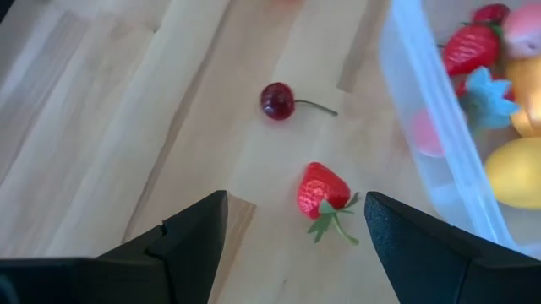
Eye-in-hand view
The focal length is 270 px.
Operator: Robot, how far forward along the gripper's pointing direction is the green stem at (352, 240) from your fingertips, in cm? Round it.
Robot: Still 7 cm.
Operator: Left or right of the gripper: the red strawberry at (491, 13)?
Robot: For the red strawberry at (491, 13), it's right.
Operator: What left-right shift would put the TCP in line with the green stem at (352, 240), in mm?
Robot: Close to 47 mm right.
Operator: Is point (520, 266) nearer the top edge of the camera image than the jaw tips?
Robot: No.
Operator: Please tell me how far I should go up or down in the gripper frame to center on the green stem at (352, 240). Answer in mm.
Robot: Go 71 mm down.
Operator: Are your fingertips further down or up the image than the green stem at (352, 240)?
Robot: In the image, the fingertips appear further up.
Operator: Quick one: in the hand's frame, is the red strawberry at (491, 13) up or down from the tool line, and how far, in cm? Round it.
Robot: The gripper should go 8 cm up.
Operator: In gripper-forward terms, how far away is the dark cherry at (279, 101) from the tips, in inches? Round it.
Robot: 4 in from the fingertips.
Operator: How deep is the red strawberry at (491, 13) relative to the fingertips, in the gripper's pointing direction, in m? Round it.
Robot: About 0.11 m along the axis.
